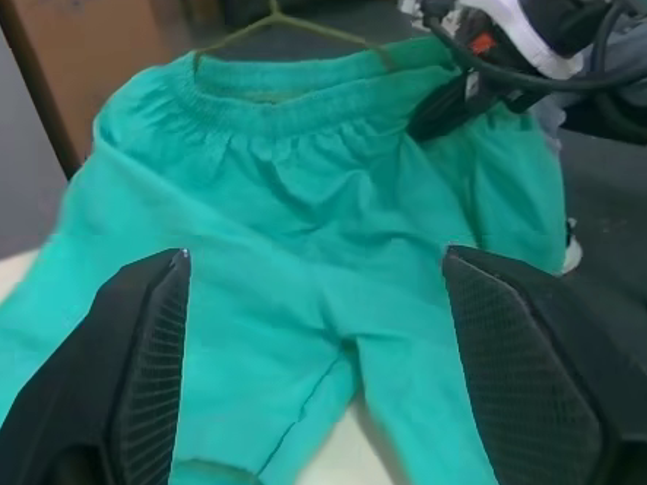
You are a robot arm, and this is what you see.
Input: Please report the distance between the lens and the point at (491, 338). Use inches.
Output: 3.4 in
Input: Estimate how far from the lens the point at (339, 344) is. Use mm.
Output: 321 mm
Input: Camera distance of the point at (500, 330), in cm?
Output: 8.4 cm
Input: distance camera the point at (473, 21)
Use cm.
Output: 33.0 cm
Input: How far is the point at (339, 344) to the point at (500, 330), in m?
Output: 0.242 m
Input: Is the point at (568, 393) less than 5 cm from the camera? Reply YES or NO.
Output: NO
